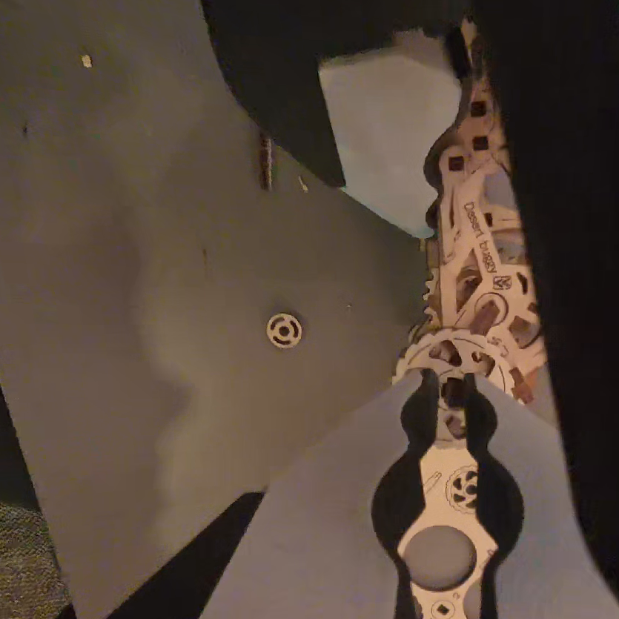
Estimate how far from the lens the wheel near (453, 354) is. Measure in m. Roughly is fine.
Answer:
0.15 meters
how far past the model near (480, 227) is the point at (32, 581), depth-wise
Measure in m. Roughly is fine.
Answer:
0.86 meters
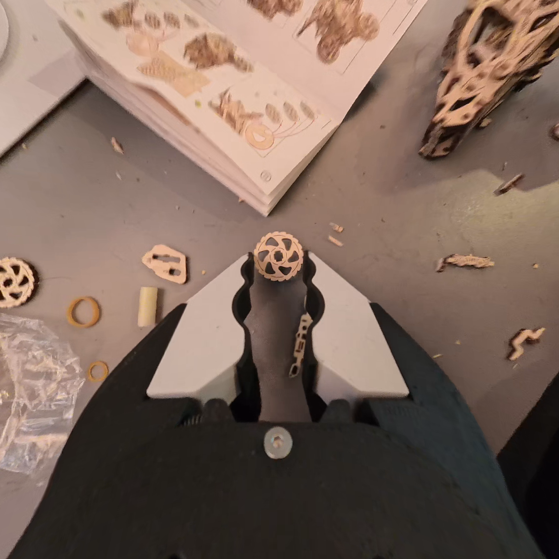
Estimate how far from the lens the grey table near (90, 211) is. Measure in m. Roughly is fine.
Answer:
0.16 meters
how far past the point at (490, 18) is the point at (80, 107), depth-wise
Measure in m. Roughly is fine.
Answer:
0.03 meters
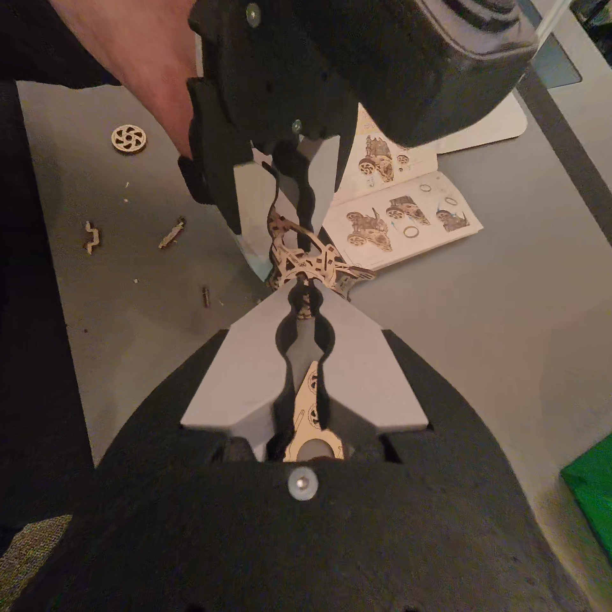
Estimate how far from the lens the loose wheel near (128, 139) is. Measure in m. Roughly is fine.
Answer:
0.26 meters
